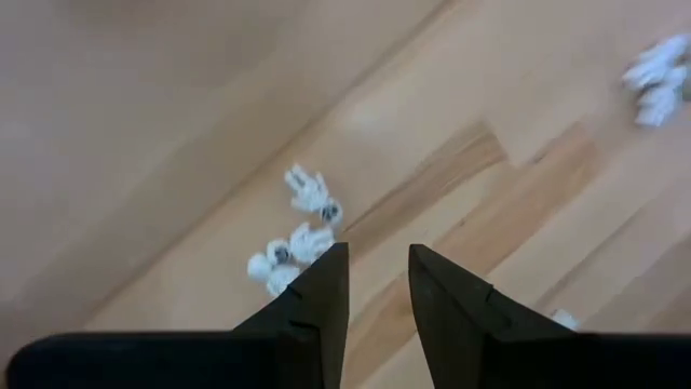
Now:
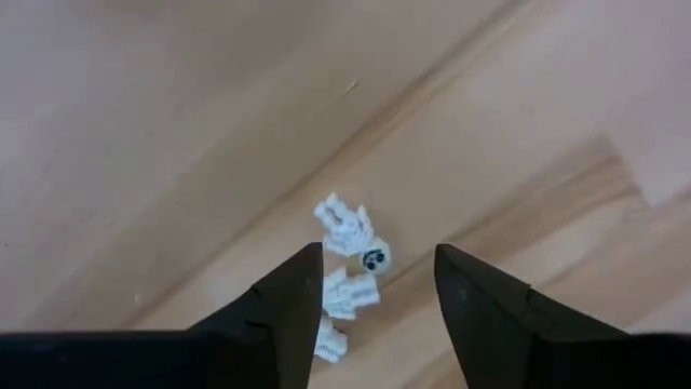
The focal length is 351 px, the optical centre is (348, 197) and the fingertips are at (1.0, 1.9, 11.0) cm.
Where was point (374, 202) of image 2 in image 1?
[328, 169]
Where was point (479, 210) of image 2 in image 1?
[402, 175]
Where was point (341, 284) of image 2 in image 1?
[306, 234]
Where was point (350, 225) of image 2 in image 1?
[311, 187]
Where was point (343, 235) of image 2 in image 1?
[307, 194]
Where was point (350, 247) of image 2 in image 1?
[312, 204]
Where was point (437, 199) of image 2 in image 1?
[373, 167]
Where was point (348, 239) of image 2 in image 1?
[310, 198]
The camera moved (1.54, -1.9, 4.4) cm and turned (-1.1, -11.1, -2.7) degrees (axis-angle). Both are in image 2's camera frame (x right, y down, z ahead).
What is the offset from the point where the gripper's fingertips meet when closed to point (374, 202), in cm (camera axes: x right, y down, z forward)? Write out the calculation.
Match in image 1: (328, 169)
Lens distortion: small
Corrected for the turn = (328, 169) rotated by (1.1, 11.1, 2.7) degrees = (398, 163)
Disparity in y = 163 - 202 = -39 px
Pixels from centre = 163 - 197 = -34 px
Depth = (focal length * move down - pixels from centre * move ahead) / disparity = (351 * (-1.9) - (-34) * 4.4) / (-39) = (-666.9 - (-149.6)) / (-39) = -517.3 / (-39) = 13.3 cm
Right of the camera = (x - centre x) * depth / focal length = (374 - 348) * 13.3 / 351 = 1.0 cm
Down from the camera = (y - centre y) * depth / focal length = (202 - 197) * 13.3 / 351 = 0.2 cm
Offset = (right, down, depth) - fingertips = (1.0, 0.2, 13.3) - (1.0, 1.9, 11.0) = (0.0, -1.7, 2.3) cm
Is that point where the fingertips would close? no
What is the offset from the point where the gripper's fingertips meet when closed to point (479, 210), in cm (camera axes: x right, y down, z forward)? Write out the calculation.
Match in image 1: (402, 175)
Lens distortion: small
Corrected for the turn = (402, 175) rotated by (1.1, 11.1, 2.7) degrees = (476, 171)
Disparity in y = 171 - 210 = -39 px
Pixels from centre = 171 - 197 = -26 px
Depth = (focal length * move down - pixels from centre * move ahead) / disparity = (351 * (-1.9) - (-26) * 4.4) / (-39) = (-666.9 - (-114.4)) / (-39) = -552.5 / (-39) = 14.2 cm
Right of the camera = (x - centre x) * depth / focal length = (479 - 348) * 14.2 / 351 = 5.3 cm
Down from the camera = (y - centre y) * depth / focal length = (210 - 197) * 14.2 / 351 = 0.5 cm
Offset = (right, down, depth) - fingertips = (5.3, 0.5, 14.2) - (1.0, 1.9, 11.0) = (4.3, -1.4, 3.2) cm
Is that point where the fingertips would close? no
